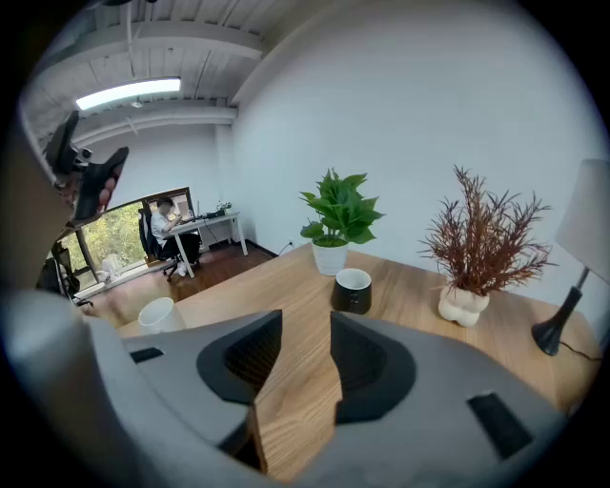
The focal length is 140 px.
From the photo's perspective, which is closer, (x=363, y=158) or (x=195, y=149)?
(x=363, y=158)

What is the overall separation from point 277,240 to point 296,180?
3.055 feet

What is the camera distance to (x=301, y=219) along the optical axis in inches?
59.74

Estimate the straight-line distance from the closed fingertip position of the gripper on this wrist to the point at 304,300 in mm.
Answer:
255

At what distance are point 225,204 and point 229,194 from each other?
3.260 feet

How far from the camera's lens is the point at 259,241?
8.216 feet

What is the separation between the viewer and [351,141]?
86.7cm

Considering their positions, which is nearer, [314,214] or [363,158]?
[363,158]

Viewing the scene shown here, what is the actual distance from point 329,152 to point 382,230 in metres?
0.727

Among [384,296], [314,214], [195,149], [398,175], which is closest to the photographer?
[384,296]

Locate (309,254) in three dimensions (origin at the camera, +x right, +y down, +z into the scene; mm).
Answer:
(14, 46, 566)

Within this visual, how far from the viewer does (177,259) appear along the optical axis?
6.657 ft

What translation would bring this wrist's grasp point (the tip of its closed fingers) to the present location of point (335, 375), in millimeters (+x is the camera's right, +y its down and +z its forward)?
(54, 159, 73)

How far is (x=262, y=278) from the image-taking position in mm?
442

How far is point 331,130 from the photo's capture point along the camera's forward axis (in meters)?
0.937

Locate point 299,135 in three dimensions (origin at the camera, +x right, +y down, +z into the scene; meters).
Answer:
(-0.057, -1.006, 1.176)

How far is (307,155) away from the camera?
119.5 cm

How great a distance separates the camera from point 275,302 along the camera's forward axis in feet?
1.137

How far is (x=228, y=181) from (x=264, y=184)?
4.879ft

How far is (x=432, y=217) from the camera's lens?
66.2 cm

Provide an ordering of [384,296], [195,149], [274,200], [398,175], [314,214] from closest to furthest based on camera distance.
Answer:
[384,296]
[398,175]
[314,214]
[274,200]
[195,149]

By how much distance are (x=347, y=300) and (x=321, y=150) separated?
1188 mm

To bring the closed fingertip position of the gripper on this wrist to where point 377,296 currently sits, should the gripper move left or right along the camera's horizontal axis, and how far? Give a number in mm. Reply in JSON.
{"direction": "right", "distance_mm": 183}

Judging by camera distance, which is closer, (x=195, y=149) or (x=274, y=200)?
(x=274, y=200)

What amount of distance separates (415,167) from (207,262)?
309.7 cm

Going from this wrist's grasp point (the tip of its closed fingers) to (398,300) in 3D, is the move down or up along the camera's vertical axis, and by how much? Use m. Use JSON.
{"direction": "down", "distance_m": 0.086}

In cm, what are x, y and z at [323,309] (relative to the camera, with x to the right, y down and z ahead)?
(4.1, 15.4, 31.3)
